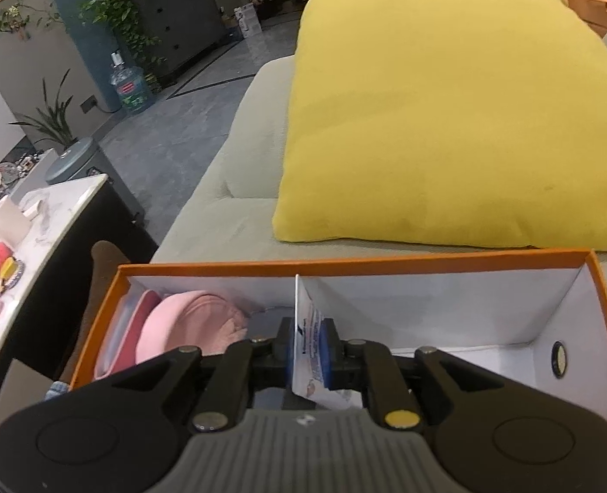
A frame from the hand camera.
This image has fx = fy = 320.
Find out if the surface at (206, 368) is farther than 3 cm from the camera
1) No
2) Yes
2
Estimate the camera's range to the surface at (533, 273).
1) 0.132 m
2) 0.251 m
1
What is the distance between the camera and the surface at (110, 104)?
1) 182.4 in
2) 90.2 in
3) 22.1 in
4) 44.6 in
2
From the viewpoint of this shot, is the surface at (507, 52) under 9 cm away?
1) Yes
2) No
2
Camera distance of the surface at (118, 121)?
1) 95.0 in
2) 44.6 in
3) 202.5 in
1
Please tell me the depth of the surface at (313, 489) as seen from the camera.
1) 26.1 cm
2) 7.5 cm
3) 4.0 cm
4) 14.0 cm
3
